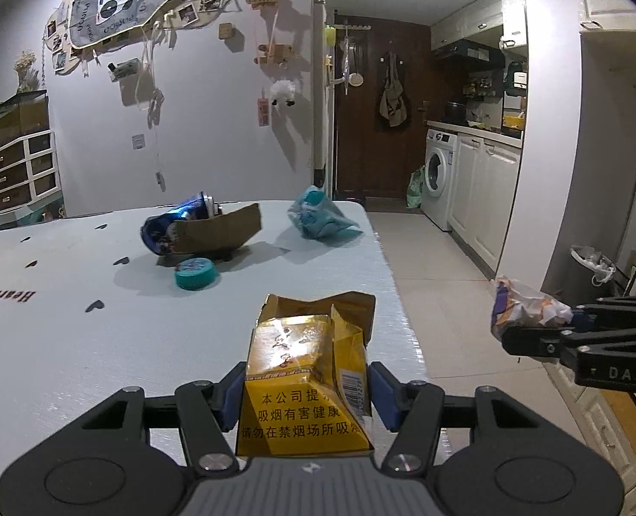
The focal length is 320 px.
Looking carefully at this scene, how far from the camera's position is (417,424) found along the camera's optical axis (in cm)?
7.5

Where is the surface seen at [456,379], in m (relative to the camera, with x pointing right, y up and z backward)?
(0.566, -0.478, -1.144)

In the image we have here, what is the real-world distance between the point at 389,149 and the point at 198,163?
2386 mm

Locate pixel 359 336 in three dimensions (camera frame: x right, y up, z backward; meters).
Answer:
(0.020, -0.038, -0.150)

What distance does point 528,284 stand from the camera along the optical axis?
1339mm

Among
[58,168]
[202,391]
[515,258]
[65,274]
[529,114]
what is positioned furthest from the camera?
[515,258]

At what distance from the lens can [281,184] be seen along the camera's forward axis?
114.0cm

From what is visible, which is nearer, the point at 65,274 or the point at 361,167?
the point at 65,274

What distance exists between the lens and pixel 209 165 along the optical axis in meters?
1.100

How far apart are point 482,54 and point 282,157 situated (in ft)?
7.160

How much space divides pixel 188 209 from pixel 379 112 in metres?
2.967

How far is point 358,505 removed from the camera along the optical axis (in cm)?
4.2

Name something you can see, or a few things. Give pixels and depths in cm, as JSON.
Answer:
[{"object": "dented blue can", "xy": [170, 231], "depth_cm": 37.6}, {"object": "pale tabletop", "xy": [75, 346], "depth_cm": 24.1}, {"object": "teal plastic bag", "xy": [318, 218], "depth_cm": 42.9}, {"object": "teal round lid", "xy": [195, 273], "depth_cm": 33.6}, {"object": "torn yellow cigarette pack", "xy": [307, 389], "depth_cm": 11.2}]

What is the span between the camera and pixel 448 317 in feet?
4.998

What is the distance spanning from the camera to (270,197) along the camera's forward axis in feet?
3.814

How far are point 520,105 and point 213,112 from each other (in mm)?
2215

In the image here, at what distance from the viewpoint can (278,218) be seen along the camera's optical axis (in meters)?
0.539

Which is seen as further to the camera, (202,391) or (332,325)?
(332,325)
